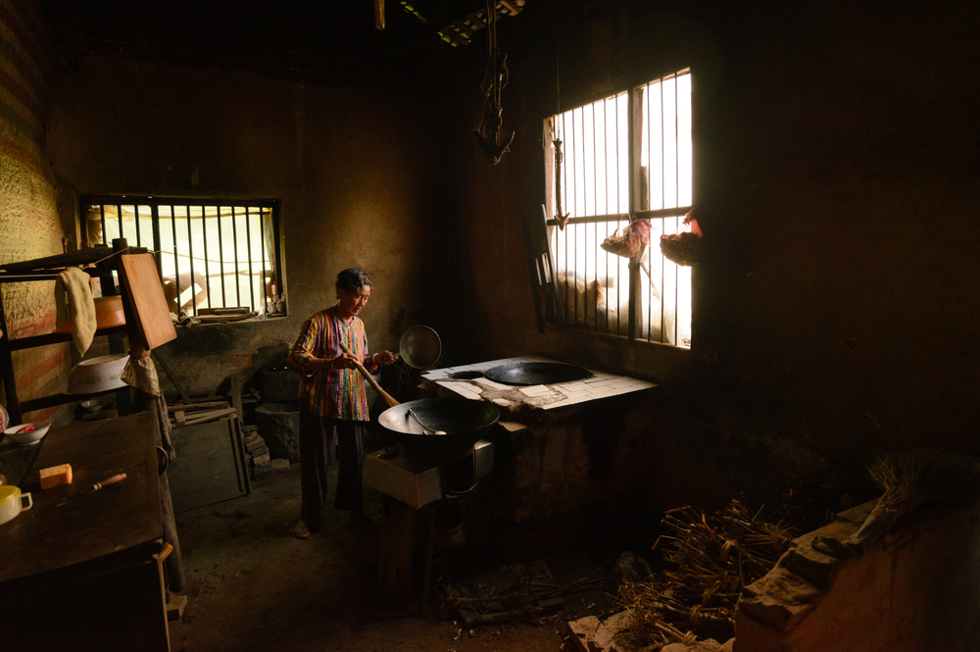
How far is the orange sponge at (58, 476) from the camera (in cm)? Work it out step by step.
Endpoints: (40, 480), (72, 472)
Real size: about 14.4 cm
Size in the image = sqrt((72 - 40)^2 + (480 - 472)^2) = 33 px
Focal length: about 530 px
Depth = focal length * real size / size in the image = 530 * 14.4 / 33 = 231.3 cm
